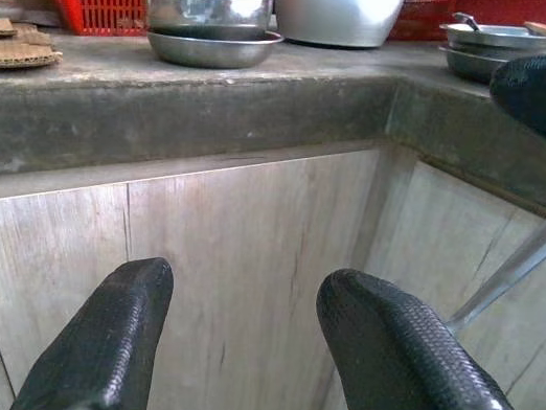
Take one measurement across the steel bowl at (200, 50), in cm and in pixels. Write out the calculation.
Physical size ≈ 12.5 cm
Endpoints: (154, 50), (271, 50)
Apparent size = 271 - 154 = 117 px
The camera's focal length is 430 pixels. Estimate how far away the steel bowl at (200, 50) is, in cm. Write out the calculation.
Depth = focal length · physical size / apparent size = 430 · 12.5 / 117 = 45.9 cm
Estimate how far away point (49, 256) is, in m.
0.423
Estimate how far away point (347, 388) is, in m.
0.088
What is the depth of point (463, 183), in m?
0.458
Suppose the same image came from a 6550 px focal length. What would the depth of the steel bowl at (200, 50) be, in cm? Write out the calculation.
Depth = focal length · physical size / apparent size = 6550 · 12.5 / 117 = 699.8 cm
